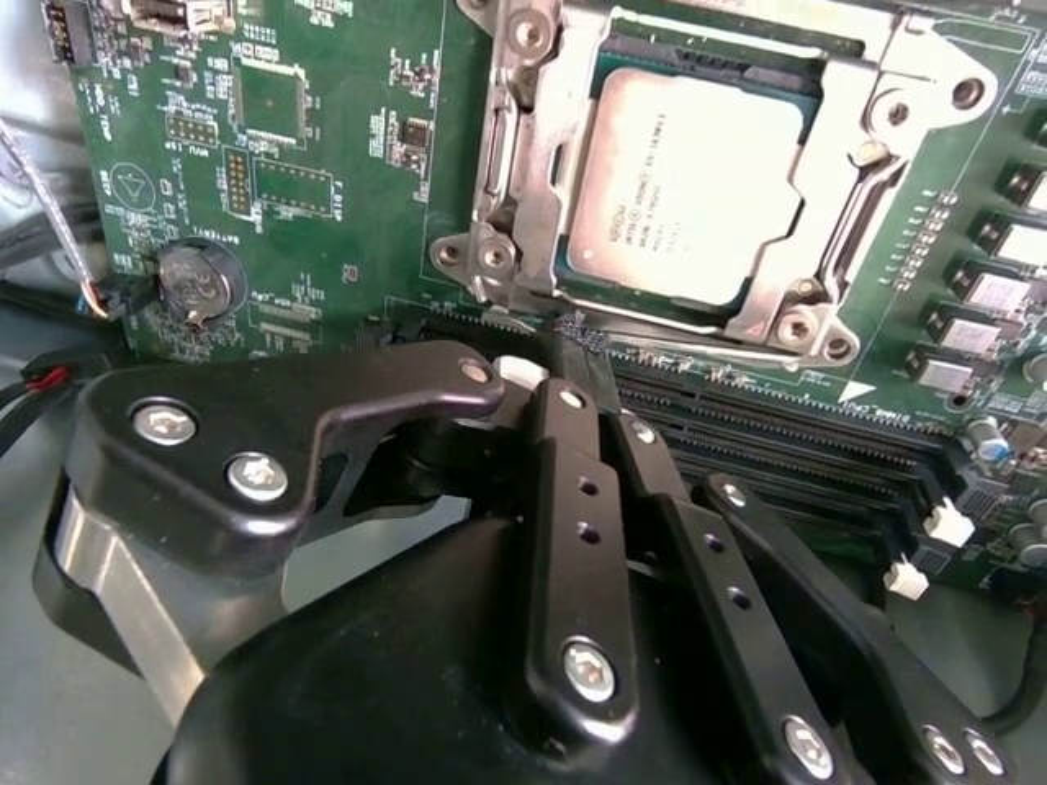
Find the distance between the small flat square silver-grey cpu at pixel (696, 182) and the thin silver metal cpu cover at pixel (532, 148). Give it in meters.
0.034 m
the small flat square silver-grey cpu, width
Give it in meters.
0.043 m
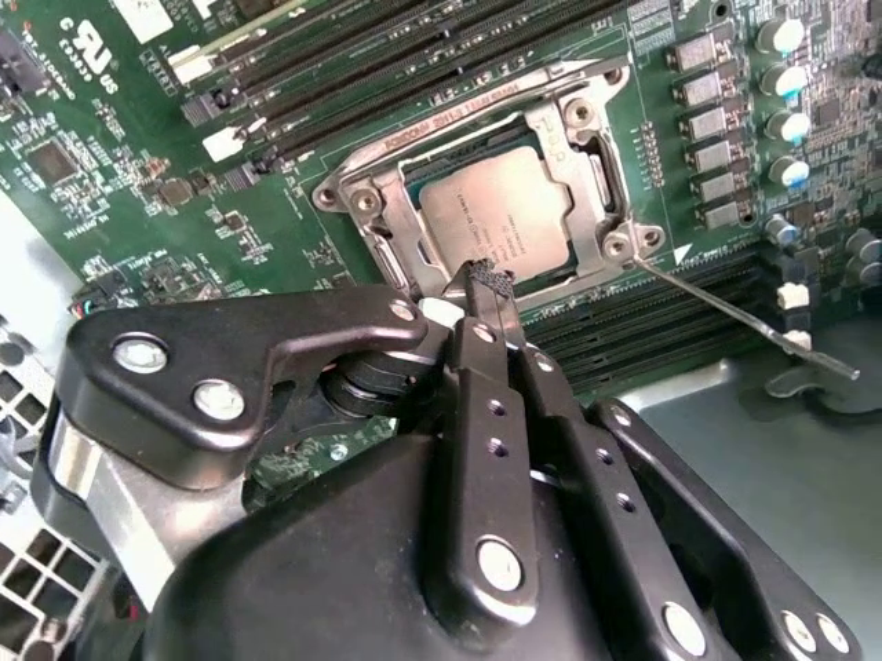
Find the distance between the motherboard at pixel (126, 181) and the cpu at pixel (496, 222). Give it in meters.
0.120 m
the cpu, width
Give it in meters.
0.044 m
